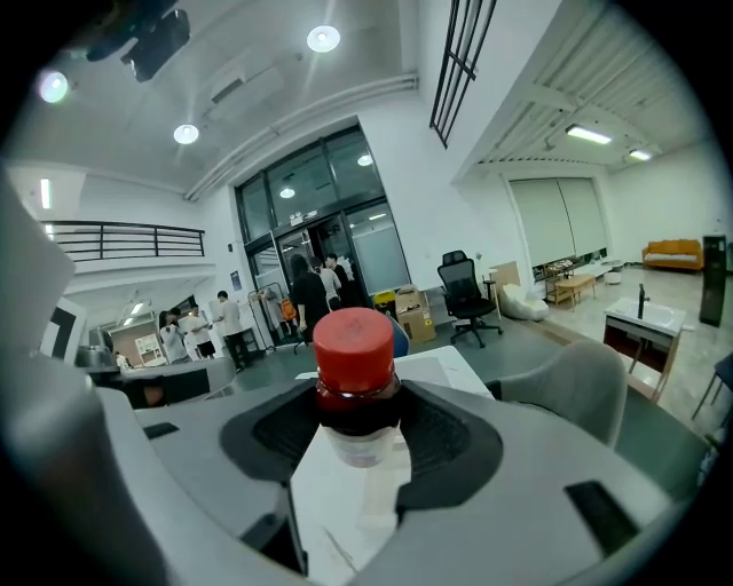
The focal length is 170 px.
distance from the bottle at (x=355, y=364) to pixel (x=369, y=157) is roughly 408 cm
distance from pixel (x=385, y=374) to pixel (x=401, y=254) is roughly 324 cm
distance from pixel (x=222, y=177) to pixel (x=258, y=316) is roughly 351 cm
distance from pixel (x=290, y=357) to pixel (x=228, y=210) is roughly 375 cm
The camera depth at pixel (x=385, y=374) is 11 cm.
Of the bottle at (x=355, y=364) and pixel (x=290, y=357), the one nearer the lens is the bottle at (x=355, y=364).
The picture puts pixel (x=258, y=316) at a depth of 365 cm.
The estimated depth of pixel (x=401, y=254) from the camera is 315 cm.
